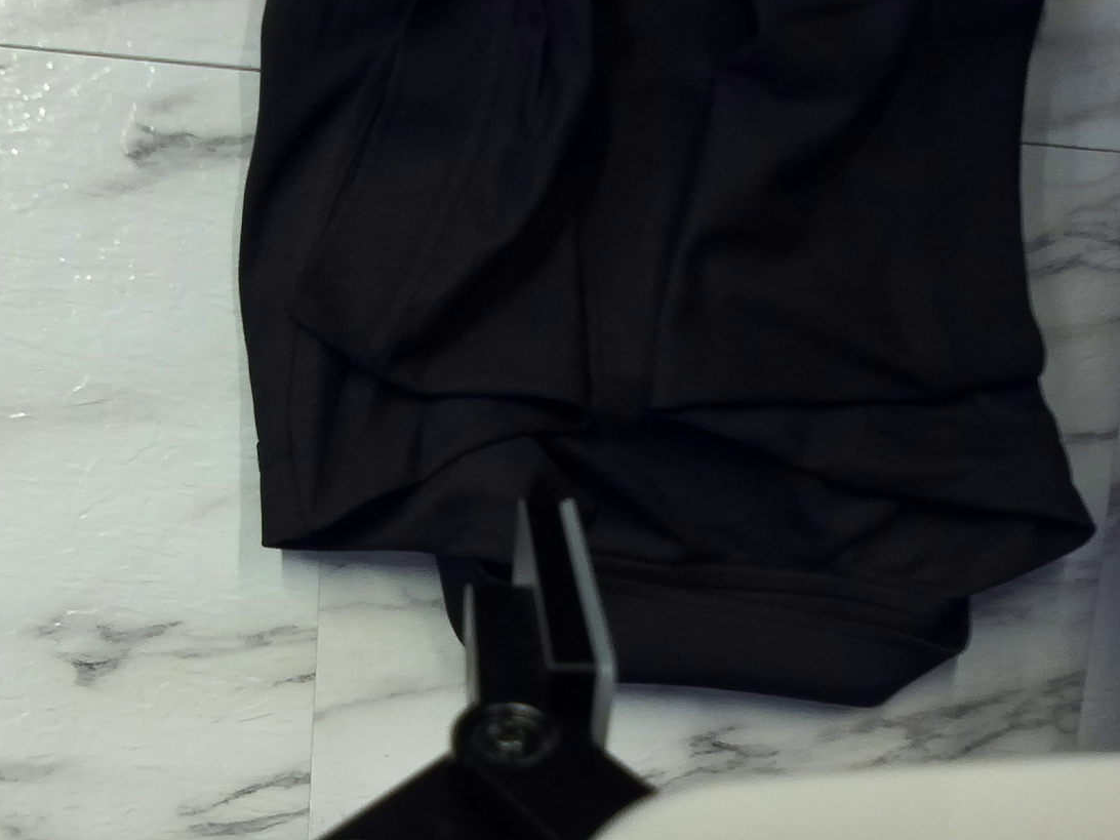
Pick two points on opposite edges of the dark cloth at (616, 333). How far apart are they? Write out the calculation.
Actual size ≈ 27.7 cm
Edge pixels: (246, 333), (1038, 333)
Apparent size = 1038 − 246 = 792 px
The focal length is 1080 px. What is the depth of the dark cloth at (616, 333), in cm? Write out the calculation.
Distance = focal length × actual size / apparent size = 1080 × 27.7 / 792 = 37.8 cm
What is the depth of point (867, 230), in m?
0.38
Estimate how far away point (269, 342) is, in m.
0.36
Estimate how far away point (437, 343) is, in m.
0.37
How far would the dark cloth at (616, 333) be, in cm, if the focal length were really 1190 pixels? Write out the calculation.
Distance = focal length × actual size / apparent size = 1190 × 27.7 / 792 = 41.6 cm
